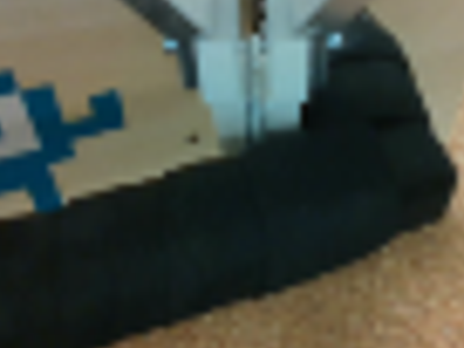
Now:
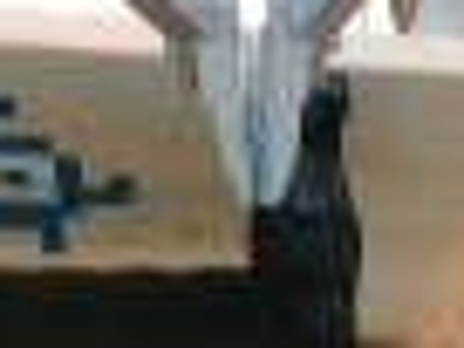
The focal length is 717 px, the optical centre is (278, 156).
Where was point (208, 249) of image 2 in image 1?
[208, 157]
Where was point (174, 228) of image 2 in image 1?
[169, 144]
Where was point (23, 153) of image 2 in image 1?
out of view
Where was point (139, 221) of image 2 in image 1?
[132, 145]
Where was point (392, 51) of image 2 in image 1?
out of view
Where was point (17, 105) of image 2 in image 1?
out of view
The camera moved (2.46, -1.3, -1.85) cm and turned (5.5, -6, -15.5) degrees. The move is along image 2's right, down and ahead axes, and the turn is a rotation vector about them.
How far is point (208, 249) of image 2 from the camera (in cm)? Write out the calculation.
Same point in image 1: (208, 157)
Lens distortion: small
Corrected for the turn = (208, 157) rotated by (-5.5, 6, 15.5) degrees = (275, 216)
Disparity in x = 275 − 208 = 67 px
Pixels from centre = 275 − 278 = -3 px
Depth = (focal length × move right − pixels from centre × move ahead) ÷ disparity = (717 × 2.46 − (-3) × (-1.85)) ÷ 67 = (1763.82 − 5.55) ÷ 67 = 1758.27 ÷ 67 = 26.2 cm
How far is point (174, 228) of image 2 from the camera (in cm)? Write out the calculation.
Same point in image 1: (169, 144)
Lens distortion: small
Corrected for the turn = (169, 144) rotated by (-5.5, 6, 15.5) degrees = (242, 194)
Disparity in x = 242 − 174 = 68 px
Pixels from centre = 242 − 278 = -36 px
Depth = (focal length × move right − pixels from centre × move ahead) ÷ disparity = (717 × 2.46 − (-36) × (-1.85)) ÷ 68 = (1763.82 − 66.6) ÷ 68 = 1697.22 ÷ 68 = 25.0 cm
